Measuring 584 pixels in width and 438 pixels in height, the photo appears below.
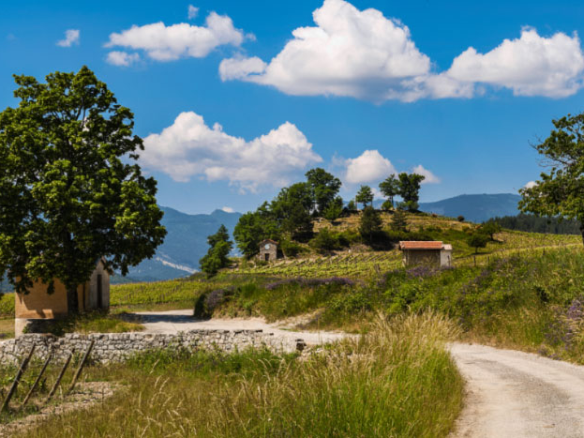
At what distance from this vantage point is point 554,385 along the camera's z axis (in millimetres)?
10942

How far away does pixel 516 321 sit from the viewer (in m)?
18.5

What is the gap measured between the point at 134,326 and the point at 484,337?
17761 mm

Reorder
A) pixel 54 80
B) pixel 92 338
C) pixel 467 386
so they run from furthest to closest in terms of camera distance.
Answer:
pixel 54 80 → pixel 92 338 → pixel 467 386

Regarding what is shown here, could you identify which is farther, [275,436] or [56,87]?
[56,87]

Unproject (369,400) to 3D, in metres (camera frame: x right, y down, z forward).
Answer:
(0.95, 2.20, 8.08)

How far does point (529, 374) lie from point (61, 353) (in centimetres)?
2036

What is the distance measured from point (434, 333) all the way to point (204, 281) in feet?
229

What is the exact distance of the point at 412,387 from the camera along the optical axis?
30.5 feet

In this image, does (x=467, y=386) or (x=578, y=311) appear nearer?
(x=467, y=386)

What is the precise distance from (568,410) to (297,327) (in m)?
21.2

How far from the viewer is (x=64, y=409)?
1541cm

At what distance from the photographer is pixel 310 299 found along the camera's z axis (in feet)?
105

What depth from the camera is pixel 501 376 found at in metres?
12.5

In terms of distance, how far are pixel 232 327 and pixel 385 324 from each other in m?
21.2

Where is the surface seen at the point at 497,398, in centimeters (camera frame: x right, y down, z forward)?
(329, 288, 1041)

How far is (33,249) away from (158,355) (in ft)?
45.0

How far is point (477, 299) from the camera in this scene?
21994 millimetres

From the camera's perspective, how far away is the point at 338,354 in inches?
423

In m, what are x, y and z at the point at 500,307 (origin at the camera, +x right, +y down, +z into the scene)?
(6.54, 2.78, 20.40)

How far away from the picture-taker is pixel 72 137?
37541 millimetres

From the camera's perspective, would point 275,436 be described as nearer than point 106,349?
Yes

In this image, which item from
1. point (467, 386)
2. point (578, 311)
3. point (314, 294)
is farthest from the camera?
point (314, 294)
